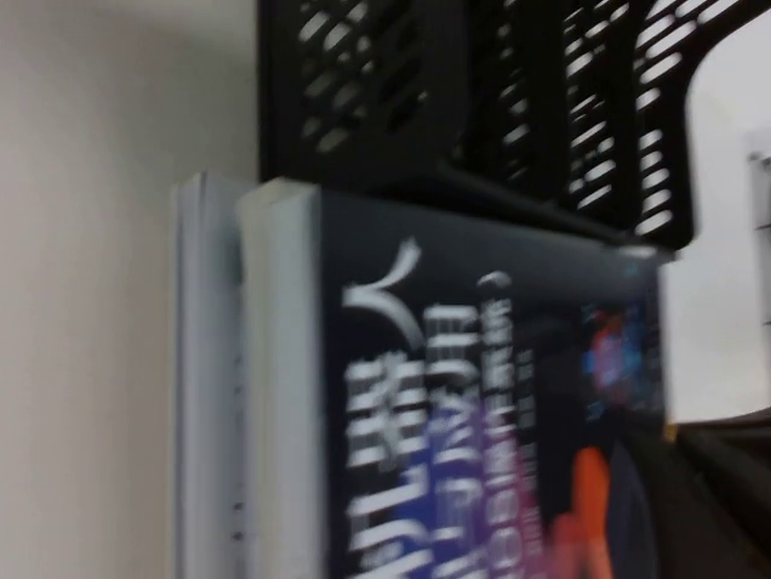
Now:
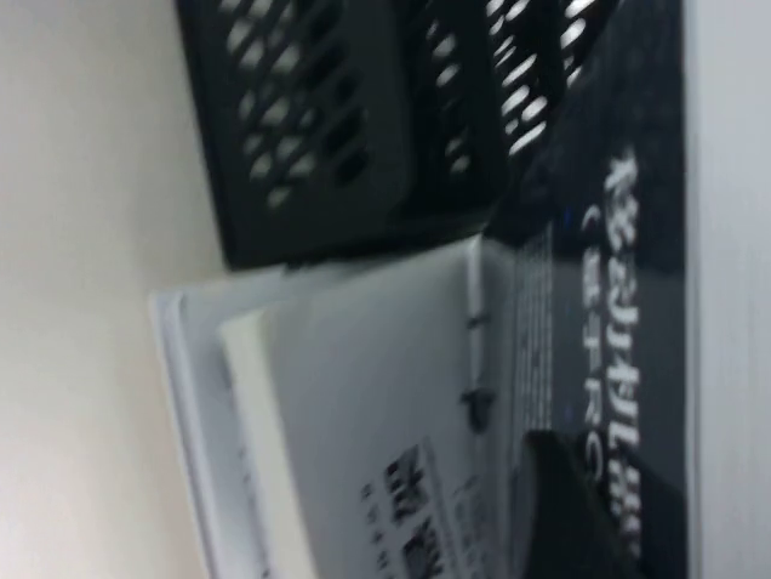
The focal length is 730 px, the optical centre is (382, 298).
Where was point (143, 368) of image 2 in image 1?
[164, 300]
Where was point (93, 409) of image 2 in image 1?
[102, 323]
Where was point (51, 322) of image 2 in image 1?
[79, 220]
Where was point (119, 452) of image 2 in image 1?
[118, 377]
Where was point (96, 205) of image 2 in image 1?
[152, 127]
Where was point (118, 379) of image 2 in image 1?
[134, 301]
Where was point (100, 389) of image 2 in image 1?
[113, 304]
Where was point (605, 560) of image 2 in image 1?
on the gripper
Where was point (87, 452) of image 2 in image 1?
[84, 365]
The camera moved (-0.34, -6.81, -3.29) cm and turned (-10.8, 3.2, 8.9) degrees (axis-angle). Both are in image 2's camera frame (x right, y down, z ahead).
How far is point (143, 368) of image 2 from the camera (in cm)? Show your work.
Match in image 1: (164, 300)
Lens distortion: small
Without the rotation = (164, 300) rotated by (10.8, -3.2, -8.9) degrees = (108, 199)
Shift in y = 199 - 368 = -169 px
Pixels from centre = 199 - 298 = -99 px
Depth = (focal length · move down - pixels from centre · move ahead) / shift = (730 · (-6.81) - (-99) · (-3.29)) / (-169) = (-4971.3 - 325.71) / (-169) = -5297.01 / (-169) = 31.3 cm
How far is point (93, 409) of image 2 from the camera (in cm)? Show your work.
Match in image 1: (102, 323)
Lens distortion: small
Without the rotation = (102, 323) rotated by (10.8, -3.2, -8.9) degrees = (49, 232)
Shift in y = 232 - 409 = -177 px
Pixels from centre = 232 - 298 = -66 px
Depth = (focal length · move down - pixels from centre · move ahead) / shift = (730 · (-6.81) - (-66) · (-3.29)) / (-177) = (-4971.3 - 217.14) / (-177) = -5188.44 / (-177) = 29.3 cm
